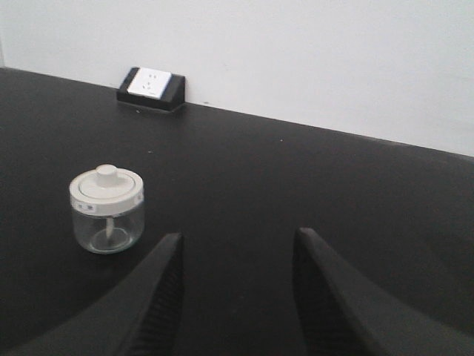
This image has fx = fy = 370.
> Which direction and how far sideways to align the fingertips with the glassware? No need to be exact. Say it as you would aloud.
left by fourteen centimetres
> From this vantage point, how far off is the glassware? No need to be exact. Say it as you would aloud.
forty-one centimetres
